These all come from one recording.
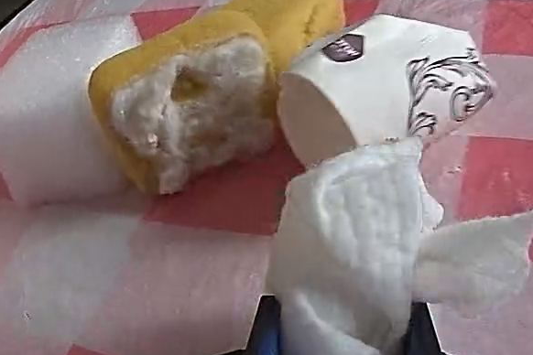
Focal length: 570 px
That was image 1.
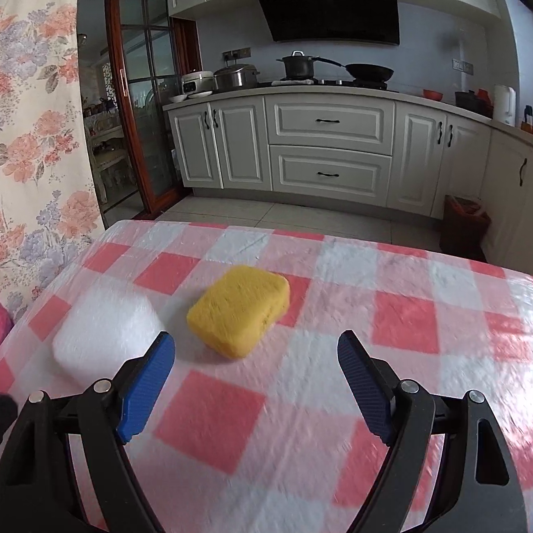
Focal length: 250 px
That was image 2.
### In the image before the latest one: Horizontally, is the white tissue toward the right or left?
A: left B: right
B

